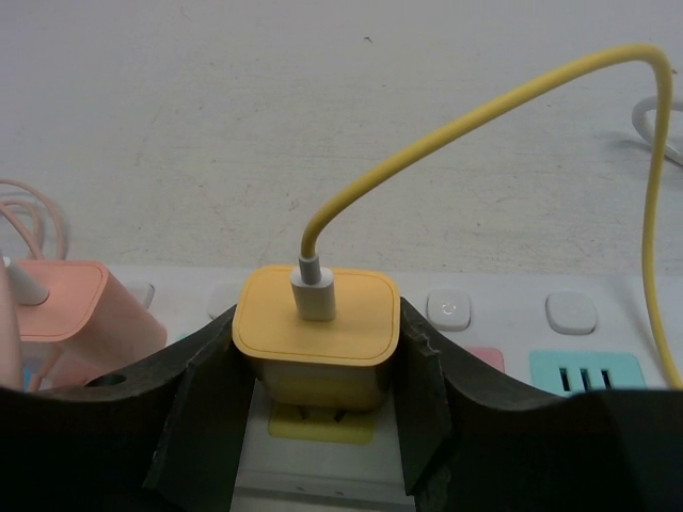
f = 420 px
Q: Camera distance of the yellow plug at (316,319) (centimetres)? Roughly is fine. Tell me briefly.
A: The yellow plug at (316,319) has a depth from the camera of 11 centimetres.
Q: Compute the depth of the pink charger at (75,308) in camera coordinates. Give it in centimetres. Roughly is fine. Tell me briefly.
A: Seen from the camera, the pink charger at (75,308) lies at a depth of 12 centimetres.
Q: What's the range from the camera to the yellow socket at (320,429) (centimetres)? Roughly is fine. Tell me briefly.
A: The estimated depth of the yellow socket at (320,429) from the camera is 13 centimetres.
